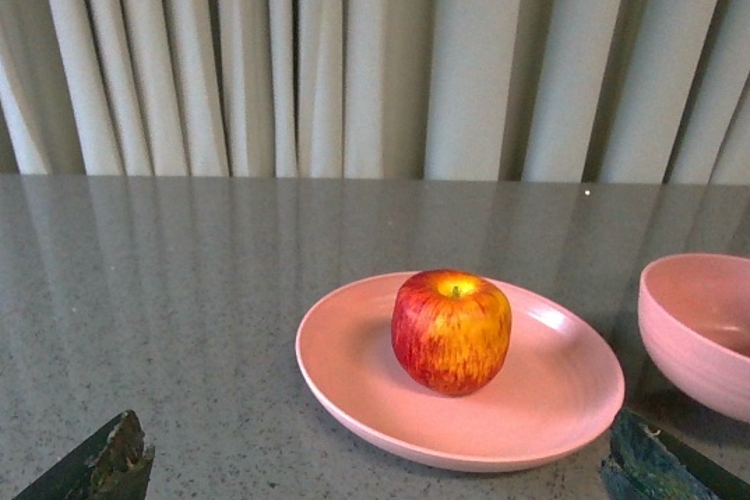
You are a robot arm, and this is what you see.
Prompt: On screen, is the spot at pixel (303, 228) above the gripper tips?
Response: Yes.

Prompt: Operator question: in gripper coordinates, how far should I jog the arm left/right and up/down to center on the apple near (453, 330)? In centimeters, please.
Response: To center the apple near (453, 330) on the tool axis, the gripper moves 6.6cm right and 9.6cm down.

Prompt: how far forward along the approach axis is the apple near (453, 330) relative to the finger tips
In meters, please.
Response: Projected onto the approach axis, the distance from the fingertips to the apple near (453, 330) comes to 0.178m.

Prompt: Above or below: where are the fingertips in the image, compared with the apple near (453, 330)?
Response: The fingertips appear below the apple near (453, 330) in the image.

